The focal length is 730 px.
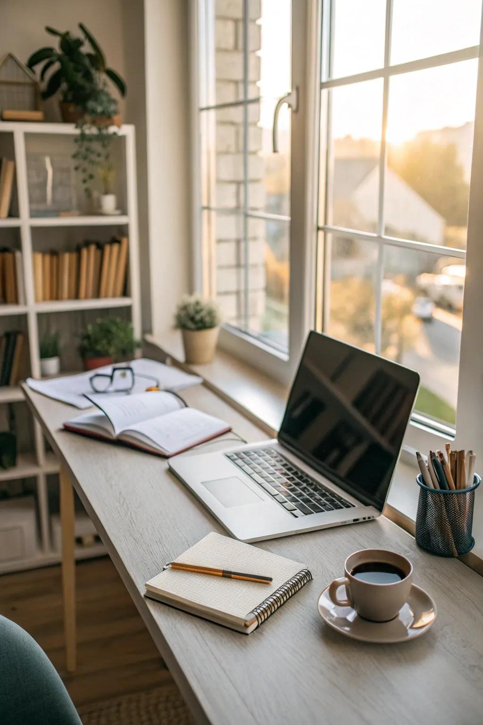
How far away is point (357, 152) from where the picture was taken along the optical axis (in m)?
1.95

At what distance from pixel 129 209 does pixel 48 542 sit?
1287 mm

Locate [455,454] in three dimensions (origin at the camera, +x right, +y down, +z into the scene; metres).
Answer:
(0.35, 0.15, 1.18)

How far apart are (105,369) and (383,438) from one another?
3.63 ft

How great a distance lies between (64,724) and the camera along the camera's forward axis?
1052mm

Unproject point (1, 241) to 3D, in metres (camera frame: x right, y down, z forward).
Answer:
(-0.93, -0.47, 2.83)

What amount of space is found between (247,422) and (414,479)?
0.53 metres

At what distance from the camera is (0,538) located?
2664mm

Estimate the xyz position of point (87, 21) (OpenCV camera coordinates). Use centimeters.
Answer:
(-60, -131, 281)

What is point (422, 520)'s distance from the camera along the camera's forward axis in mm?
1201

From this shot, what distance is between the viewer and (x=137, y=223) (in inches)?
114

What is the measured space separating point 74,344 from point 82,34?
1.21 meters

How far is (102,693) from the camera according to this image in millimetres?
2074

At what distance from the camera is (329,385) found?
1546 mm

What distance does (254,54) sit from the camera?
232 centimetres

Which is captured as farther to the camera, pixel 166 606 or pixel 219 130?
pixel 219 130

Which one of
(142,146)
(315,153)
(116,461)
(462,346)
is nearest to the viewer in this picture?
(462,346)

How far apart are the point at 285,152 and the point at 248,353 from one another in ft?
2.22

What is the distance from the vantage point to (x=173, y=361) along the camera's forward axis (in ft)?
8.50

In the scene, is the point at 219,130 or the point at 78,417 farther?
the point at 219,130

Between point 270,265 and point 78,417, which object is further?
point 270,265

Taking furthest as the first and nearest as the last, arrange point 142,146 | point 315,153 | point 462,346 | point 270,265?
point 142,146 → point 270,265 → point 315,153 → point 462,346

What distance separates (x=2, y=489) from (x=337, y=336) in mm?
1592
